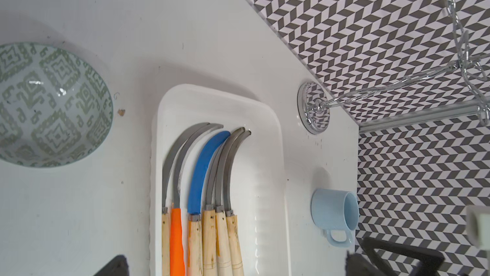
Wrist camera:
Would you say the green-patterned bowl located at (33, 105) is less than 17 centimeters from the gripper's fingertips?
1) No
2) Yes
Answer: 1
